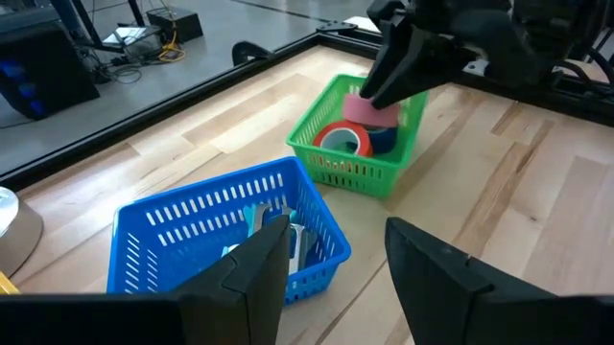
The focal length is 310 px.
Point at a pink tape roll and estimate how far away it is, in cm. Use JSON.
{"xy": [361, 113], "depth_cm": 31.6}
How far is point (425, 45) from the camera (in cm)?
26.2
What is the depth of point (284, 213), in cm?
27.3
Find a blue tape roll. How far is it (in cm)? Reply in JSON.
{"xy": [382, 135], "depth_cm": 33.2}
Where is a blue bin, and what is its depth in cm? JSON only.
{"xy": [176, 228], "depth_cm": 26.8}
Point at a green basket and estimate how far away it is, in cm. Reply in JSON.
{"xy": [366, 175], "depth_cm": 29.4}
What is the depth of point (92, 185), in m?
0.35
